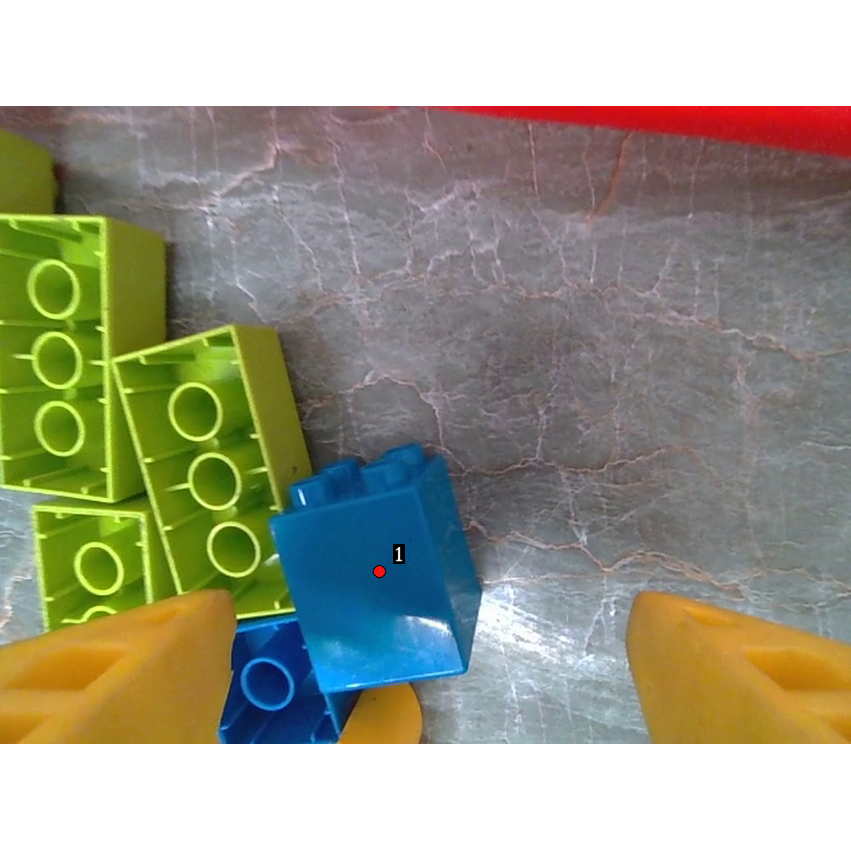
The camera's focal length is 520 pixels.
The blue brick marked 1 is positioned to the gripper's left.
